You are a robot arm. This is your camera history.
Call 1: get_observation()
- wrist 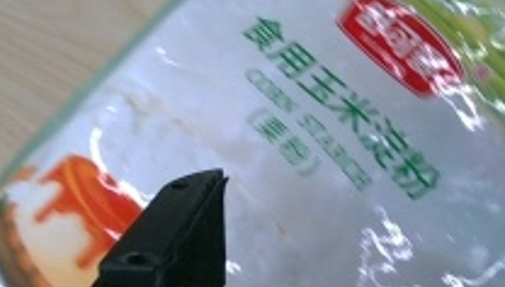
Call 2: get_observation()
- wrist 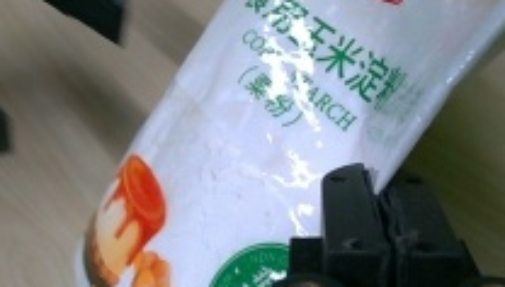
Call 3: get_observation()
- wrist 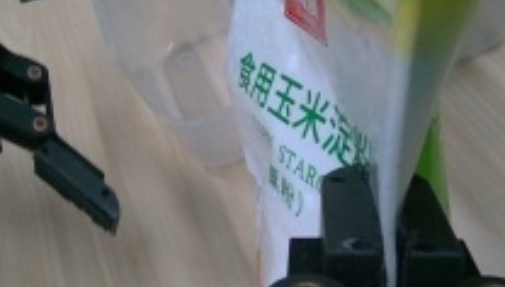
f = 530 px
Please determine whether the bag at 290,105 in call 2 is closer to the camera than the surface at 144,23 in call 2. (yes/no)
Yes
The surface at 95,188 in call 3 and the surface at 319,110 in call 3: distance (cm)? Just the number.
11.5
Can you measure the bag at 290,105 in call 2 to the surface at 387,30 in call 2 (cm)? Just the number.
2.9
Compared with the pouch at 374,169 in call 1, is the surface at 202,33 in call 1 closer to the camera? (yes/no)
No
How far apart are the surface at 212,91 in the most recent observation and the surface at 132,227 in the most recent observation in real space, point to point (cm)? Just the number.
10.6
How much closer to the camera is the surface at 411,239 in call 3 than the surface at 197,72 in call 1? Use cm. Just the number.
7.7
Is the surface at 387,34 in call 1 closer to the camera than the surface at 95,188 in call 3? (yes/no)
Yes
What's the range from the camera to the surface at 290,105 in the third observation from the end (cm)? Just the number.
14.3
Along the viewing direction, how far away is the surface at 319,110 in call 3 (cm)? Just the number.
12.5
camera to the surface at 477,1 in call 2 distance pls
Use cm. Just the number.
8.7
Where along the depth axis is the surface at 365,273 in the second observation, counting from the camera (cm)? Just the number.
7.3
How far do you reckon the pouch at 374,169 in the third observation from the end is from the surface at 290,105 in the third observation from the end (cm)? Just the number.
2.9
